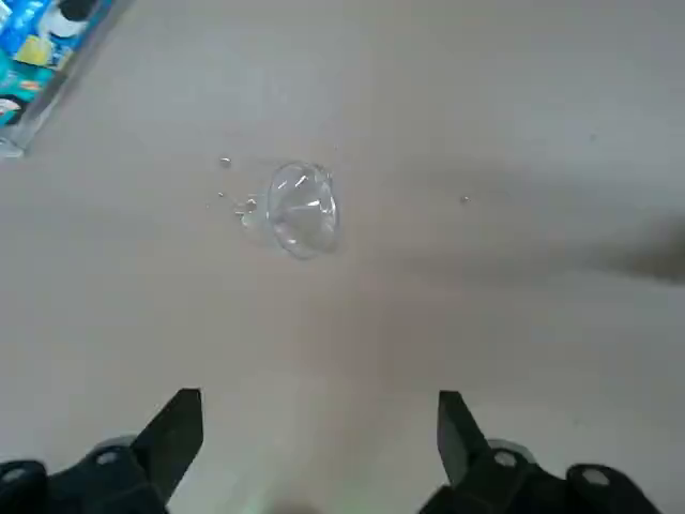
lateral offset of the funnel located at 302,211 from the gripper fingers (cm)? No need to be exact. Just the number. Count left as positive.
5
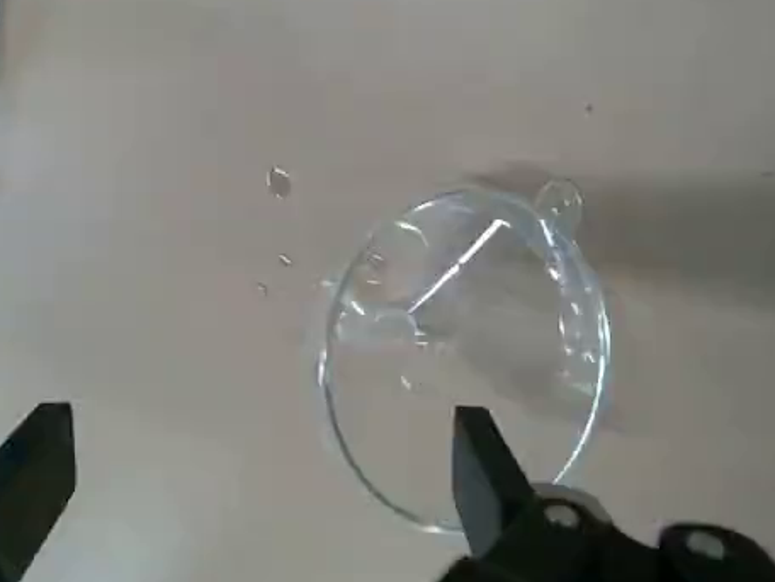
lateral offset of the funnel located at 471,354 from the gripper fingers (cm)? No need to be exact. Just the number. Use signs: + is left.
-8
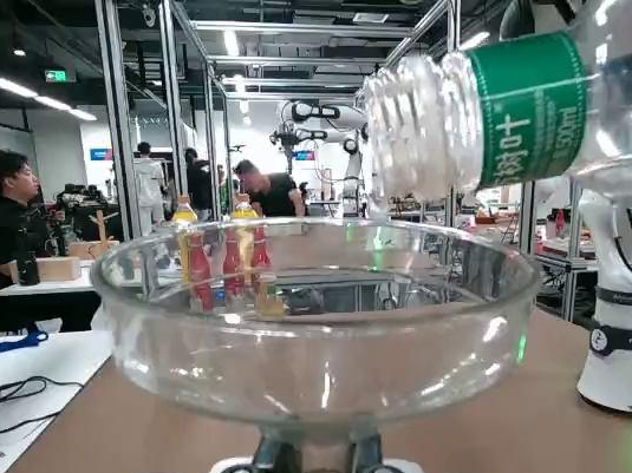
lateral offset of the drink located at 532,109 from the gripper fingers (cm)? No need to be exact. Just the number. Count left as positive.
-8
